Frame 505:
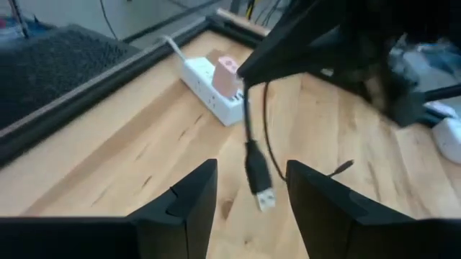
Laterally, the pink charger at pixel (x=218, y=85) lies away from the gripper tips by 32 mm to the left.
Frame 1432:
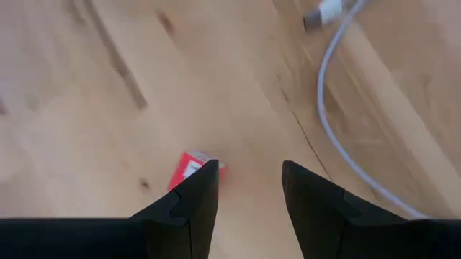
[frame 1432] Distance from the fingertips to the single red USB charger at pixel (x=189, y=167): 81 mm.
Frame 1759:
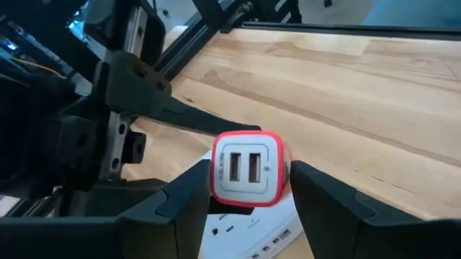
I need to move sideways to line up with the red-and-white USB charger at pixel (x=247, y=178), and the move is 4 mm to the left.
